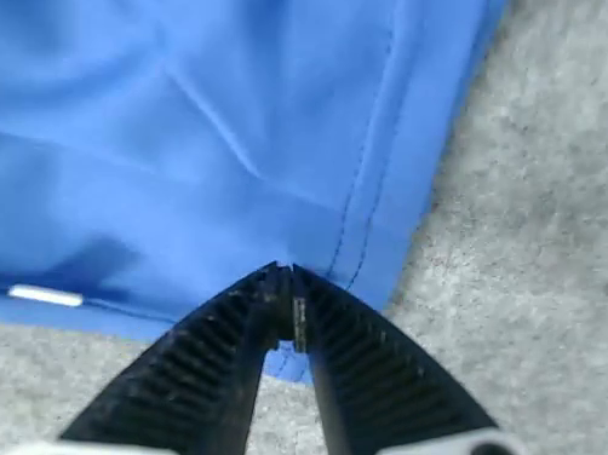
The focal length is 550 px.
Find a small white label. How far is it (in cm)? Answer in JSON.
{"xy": [45, 297], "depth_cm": 14.5}
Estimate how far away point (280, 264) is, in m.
0.137
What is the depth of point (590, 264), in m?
0.136
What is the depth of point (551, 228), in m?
0.132
